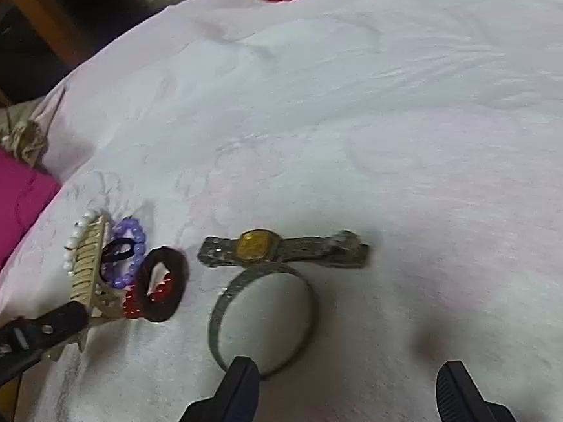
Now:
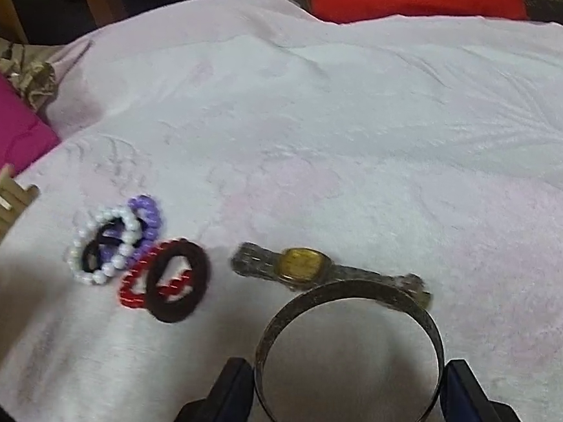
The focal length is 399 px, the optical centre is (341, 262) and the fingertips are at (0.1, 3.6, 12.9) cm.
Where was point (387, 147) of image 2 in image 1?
[322, 112]
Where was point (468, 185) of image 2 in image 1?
[398, 127]
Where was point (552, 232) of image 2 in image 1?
[489, 153]
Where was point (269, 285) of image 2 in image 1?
[231, 270]
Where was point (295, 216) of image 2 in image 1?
[247, 202]
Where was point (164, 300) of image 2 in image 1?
[155, 304]
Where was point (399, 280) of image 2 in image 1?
[333, 239]
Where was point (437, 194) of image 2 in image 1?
[369, 145]
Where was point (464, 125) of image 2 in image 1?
[399, 68]
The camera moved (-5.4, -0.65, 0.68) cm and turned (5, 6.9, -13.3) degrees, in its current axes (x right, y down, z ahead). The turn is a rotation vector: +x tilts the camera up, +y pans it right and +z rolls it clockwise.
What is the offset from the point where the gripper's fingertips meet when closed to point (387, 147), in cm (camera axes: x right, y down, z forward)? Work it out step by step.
In image 1: (322, 112)
Lens distortion: small
Without the rotation = (322, 112) rotated by (-5, -6.9, 13.3) degrees = (306, 144)
Shift in x = 306 - 387 = -81 px
Pixels from centre = 306 - 341 = -35 px
Depth = (focal length * move right - pixels from centre * move ahead) / shift = (399 * (-5.4) - (-35) * 0.68) / (-81) = (-2154.6 - (-23.8)) / (-81) = -2130.8 / (-81) = 26.3 cm
Right of the camera ~ 3.1 cm
Down from the camera ~ -7.8 cm
From the fingertips = (right, down, depth) - fingertips = (3.1, -7.8, 26.3) - (0.1, 3.6, 12.9) = (3.0, -11.4, 13.4) cm
Is that point where the fingertips would close? no
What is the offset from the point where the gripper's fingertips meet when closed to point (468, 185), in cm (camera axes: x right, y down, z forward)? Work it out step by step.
In image 1: (398, 127)
Lens distortion: small
Without the rotation = (398, 127) rotated by (-5, -6.9, 13.3) degrees = (374, 177)
Shift in x = 374 - 468 = -94 px
Pixels from centre = 374 - 341 = 33 px
Depth = (focal length * move right - pixels from centre * move ahead) / shift = (399 * (-5.4) - 33 * 0.68) / (-94) = (-2154.6 - 22.44) / (-94) = -2177.04 / (-94) = 23.2 cm
Right of the camera ~ 7.8 cm
Down from the camera ~ -4.7 cm
From the fingertips = (right, down, depth) - fingertips = (7.8, -4.7, 23.2) - (0.1, 3.6, 12.9) = (7.7, -8.3, 10.3) cm
Is that point where the fingertips would close? no
